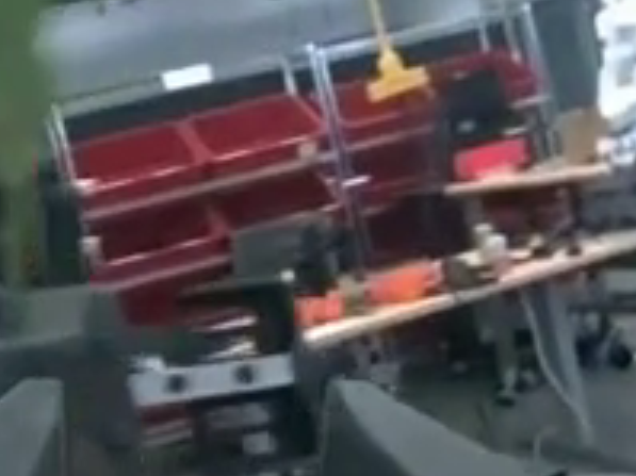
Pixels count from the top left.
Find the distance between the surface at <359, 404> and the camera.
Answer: 0.10 metres
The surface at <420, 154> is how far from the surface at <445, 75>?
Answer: 0.41 metres
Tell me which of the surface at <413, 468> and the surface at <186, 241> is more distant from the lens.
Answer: The surface at <186, 241>
